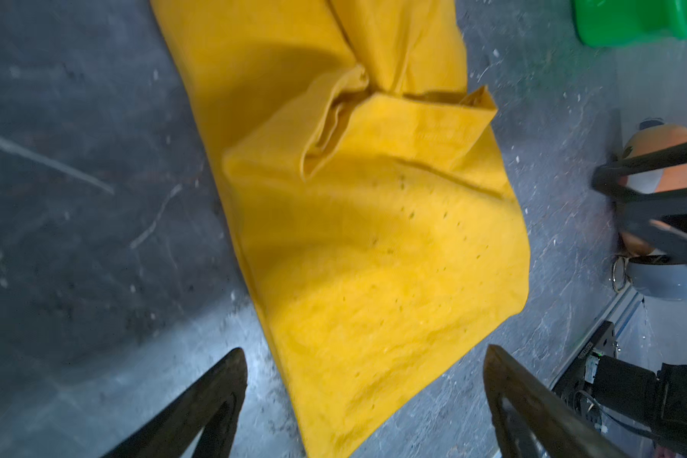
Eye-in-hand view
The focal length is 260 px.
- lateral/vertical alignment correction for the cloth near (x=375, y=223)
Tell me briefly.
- I'd say 0.6 centimeters to the right and 1.7 centimeters up.
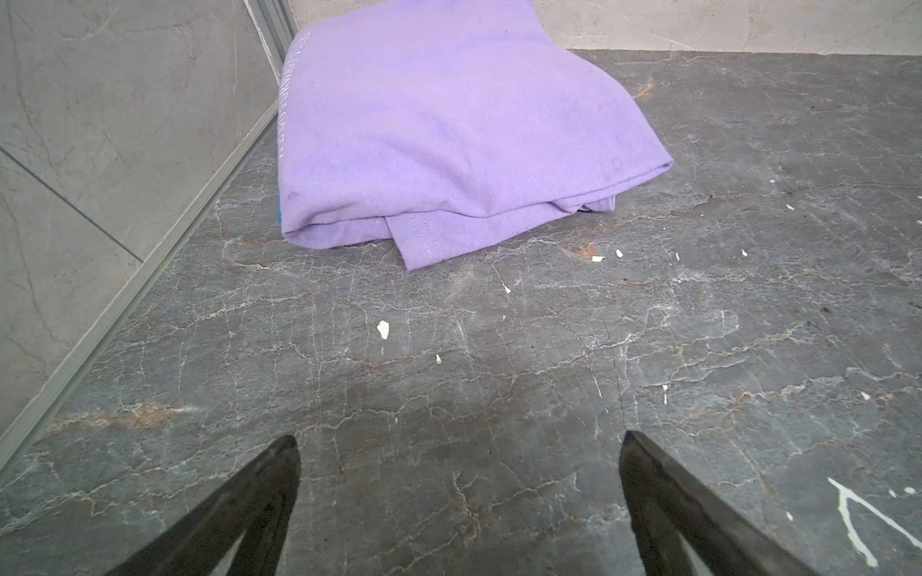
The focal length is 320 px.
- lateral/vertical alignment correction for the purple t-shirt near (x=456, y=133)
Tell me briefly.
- I'd say 0.2 centimeters to the left and 7.2 centimeters up.
